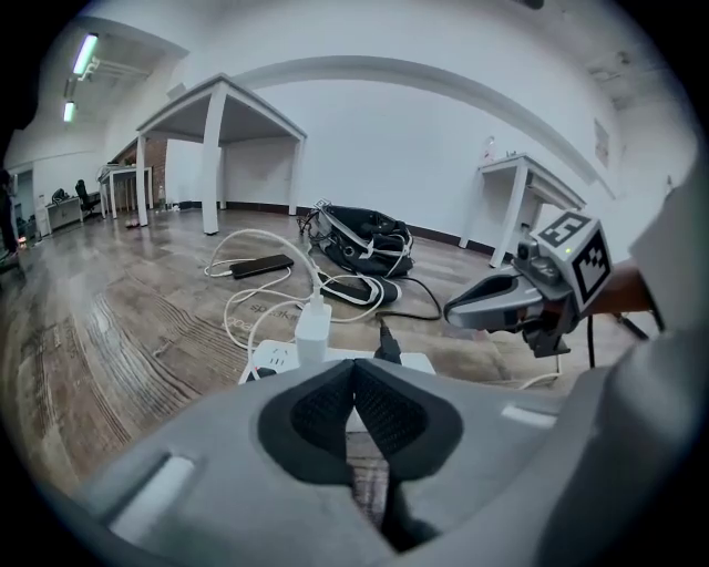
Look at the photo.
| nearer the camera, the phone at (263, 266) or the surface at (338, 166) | the phone at (263, 266) |
